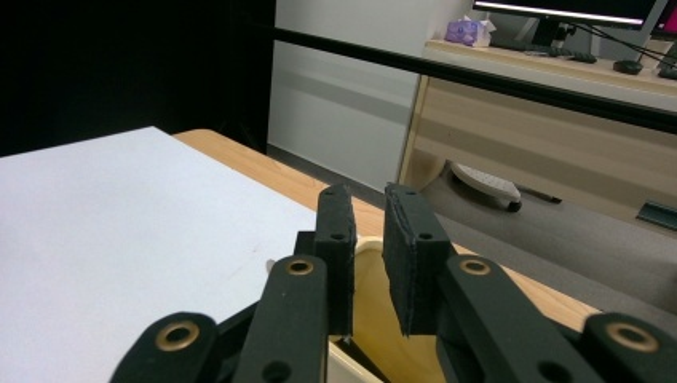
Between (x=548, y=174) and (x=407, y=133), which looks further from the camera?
(x=407, y=133)

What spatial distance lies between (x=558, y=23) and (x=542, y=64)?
54.7 cm

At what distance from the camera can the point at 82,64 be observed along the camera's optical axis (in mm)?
1015

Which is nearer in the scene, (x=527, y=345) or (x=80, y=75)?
(x=527, y=345)

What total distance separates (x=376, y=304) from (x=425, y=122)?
4.209ft

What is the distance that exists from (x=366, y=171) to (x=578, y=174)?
0.82m

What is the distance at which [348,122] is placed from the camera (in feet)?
5.21

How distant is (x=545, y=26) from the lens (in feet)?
4.75

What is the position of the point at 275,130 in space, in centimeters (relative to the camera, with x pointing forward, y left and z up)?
(190.3, 34.2, 33.5)

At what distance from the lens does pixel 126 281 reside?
0.938ft

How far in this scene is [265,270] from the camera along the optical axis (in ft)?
1.04

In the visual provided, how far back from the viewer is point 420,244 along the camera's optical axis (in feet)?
0.23

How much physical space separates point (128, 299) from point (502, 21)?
1.83 meters

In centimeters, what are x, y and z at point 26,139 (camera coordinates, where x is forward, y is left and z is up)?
(97.8, 88.4, 14.6)

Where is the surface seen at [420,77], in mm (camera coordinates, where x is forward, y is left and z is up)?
(1324, -317, 435)

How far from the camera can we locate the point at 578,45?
63.05 inches

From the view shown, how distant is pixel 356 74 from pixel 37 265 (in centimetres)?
135.9

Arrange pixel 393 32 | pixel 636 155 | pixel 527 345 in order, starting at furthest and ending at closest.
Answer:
1. pixel 393 32
2. pixel 636 155
3. pixel 527 345

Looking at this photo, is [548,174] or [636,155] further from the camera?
[548,174]

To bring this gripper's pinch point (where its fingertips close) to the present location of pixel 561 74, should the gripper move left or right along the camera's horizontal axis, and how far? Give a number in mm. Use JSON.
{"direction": "right", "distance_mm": 659}

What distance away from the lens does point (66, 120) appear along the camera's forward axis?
103.8cm

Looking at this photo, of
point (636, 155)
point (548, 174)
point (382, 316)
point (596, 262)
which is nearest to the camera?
point (382, 316)

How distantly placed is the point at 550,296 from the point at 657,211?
101.4cm

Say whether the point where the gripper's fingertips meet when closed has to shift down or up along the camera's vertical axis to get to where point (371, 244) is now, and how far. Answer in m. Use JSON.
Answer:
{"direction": "down", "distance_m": 0.024}

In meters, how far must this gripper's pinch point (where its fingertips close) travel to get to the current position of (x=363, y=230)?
0.28

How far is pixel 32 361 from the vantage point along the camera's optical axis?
0.22 m

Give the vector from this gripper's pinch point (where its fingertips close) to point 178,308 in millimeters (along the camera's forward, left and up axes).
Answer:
(156, 133, -85)
